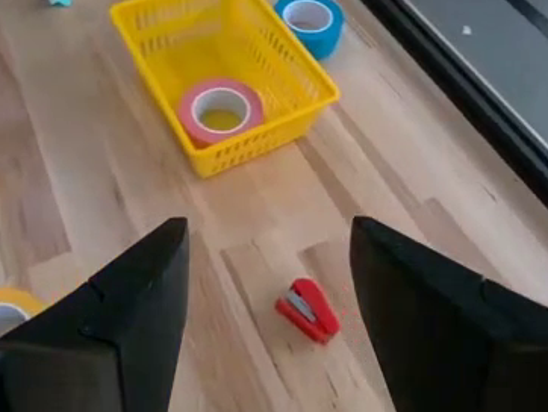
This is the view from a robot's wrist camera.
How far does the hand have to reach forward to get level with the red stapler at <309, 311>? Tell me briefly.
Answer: Around 5.8in forward.
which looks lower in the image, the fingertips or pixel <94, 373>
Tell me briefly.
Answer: Pixel <94, 373> is lower in the image.
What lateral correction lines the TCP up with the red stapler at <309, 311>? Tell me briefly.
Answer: Maybe 1.5in right.
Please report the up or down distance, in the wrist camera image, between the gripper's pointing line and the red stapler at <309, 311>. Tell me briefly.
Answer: Shift 5.4in down to line up.
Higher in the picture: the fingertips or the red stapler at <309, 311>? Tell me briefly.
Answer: The fingertips are higher in the picture.
